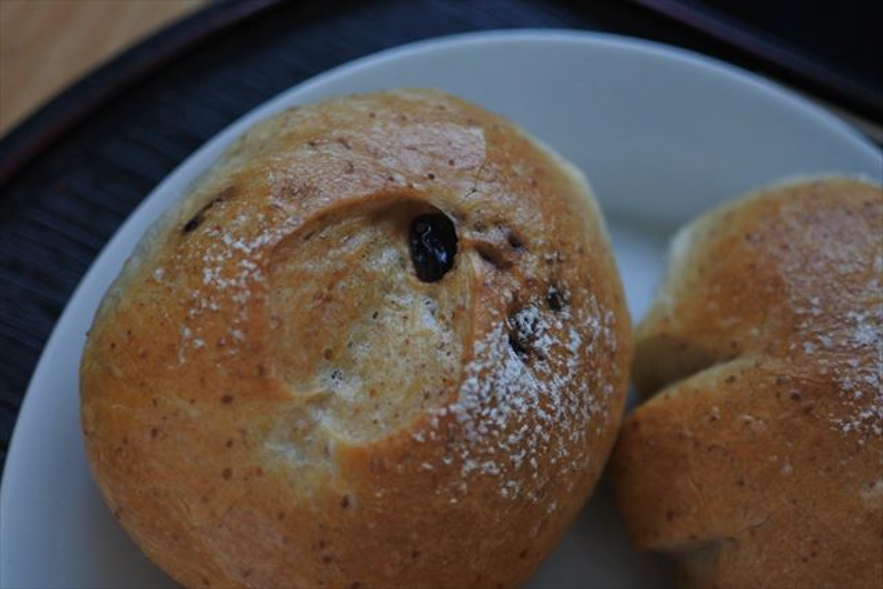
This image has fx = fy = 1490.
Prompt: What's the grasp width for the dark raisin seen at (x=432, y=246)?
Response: Looks like 0.3 inches.

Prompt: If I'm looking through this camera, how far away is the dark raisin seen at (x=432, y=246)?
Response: It's roughly 9.5 inches from the lens.

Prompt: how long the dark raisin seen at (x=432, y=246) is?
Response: 0.4 inches, roughly.

